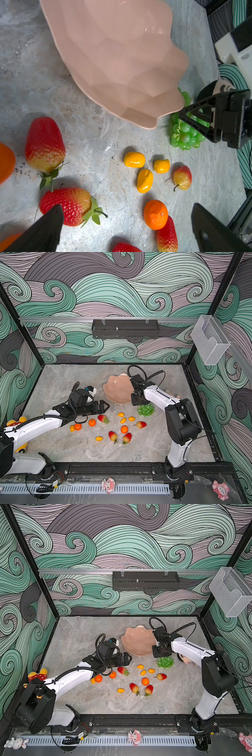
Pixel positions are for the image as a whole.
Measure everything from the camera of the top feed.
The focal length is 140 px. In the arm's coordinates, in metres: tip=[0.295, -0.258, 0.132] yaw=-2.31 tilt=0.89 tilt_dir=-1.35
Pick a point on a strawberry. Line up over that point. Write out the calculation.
Strawberry: at (66, 206)
Where the gripper would land: (80, 187)
Error right in the image: about -0.016 m
Error up in the image: about -0.016 m
Image right, in the arm's axes = (cos(yaw), sin(yaw)) = (cos(-2.31), sin(-2.31)) = (-0.674, -0.739)
Image up, in the arm's axes = (-sin(yaw), cos(yaw)) = (0.739, -0.674)
Move = error right * image right + error up * image up = -0.016 * (-0.674, -0.739) + (-0.016) * (0.739, -0.674) = (-0.001, 0.023) m
New position = tip + move = (0.295, -0.258) + (-0.001, 0.023) = (0.294, -0.235) m
Length of the move = sqrt((-0.001)^2 + 0.023^2) = 0.023 m
Lined up to begin with (within 0.02 m)? 0.023 >= 0.02, so no
